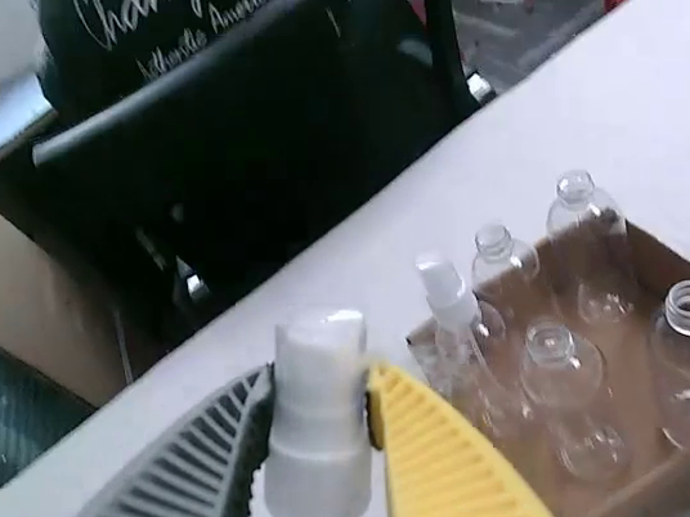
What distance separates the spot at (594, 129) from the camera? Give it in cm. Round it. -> Its depth is about 46 cm.
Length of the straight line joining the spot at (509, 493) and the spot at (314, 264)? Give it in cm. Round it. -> About 44 cm.
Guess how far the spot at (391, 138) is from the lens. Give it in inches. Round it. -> That's 27 in.
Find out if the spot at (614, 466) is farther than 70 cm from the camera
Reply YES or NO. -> NO
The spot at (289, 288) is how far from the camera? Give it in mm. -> Estimated at 526 mm.
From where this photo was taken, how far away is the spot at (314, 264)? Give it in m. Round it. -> Approximately 0.53 m.
